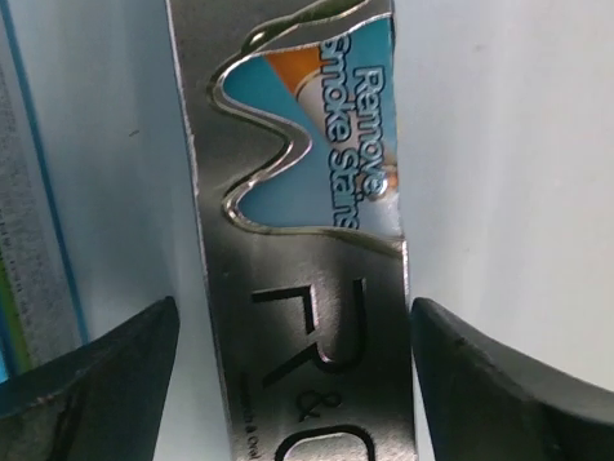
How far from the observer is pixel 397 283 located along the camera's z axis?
0.393ft

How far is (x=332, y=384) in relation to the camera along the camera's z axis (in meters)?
0.12

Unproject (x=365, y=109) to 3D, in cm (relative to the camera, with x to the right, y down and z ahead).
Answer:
(1.3, -2.7, 11.3)

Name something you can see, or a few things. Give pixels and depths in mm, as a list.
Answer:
- silver toothpaste carton (301, 196): 114 mm

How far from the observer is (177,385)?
15.9 centimetres

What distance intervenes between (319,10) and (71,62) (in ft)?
0.24

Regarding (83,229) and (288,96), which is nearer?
(288,96)

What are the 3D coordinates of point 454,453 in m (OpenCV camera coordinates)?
(0.033, 0.049, 0.110)

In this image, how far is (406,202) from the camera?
0.516 feet

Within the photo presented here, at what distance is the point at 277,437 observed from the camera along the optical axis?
0.402 ft

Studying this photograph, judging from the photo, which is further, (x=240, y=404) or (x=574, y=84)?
(x=574, y=84)

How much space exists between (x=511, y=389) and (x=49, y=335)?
0.11 meters

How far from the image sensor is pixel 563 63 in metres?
0.16

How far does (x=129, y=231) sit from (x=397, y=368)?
8.6 cm

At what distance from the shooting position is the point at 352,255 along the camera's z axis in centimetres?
11.8

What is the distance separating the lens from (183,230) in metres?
0.15

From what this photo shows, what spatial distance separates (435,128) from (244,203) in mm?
71
